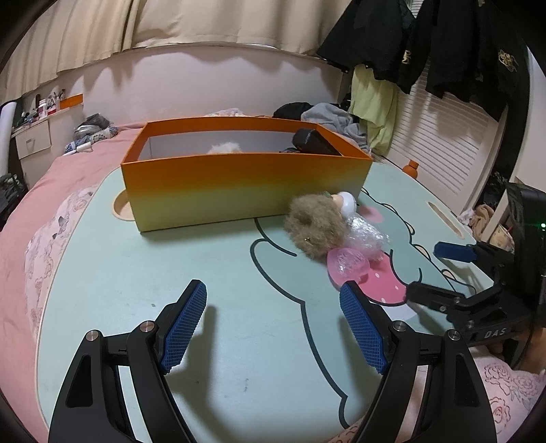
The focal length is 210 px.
Question: Please tell me the depth of the orange-to-yellow box @ (177,185) as seen from the camera.
Answer: approximately 14.7 cm

Question: Judging by the image, how wide do you think the brown fluffy ball @ (315,226) is?
Answer: approximately 4.7 cm

Question: Ranking the brown fluffy ball @ (315,226) and the orange bottle @ (410,168) by distance from the camera, which comes out farther?
Answer: the orange bottle

Question: How distant is the orange-to-yellow box @ (177,185) from the orange bottle @ (410,168)?
Answer: approximately 85.6 cm

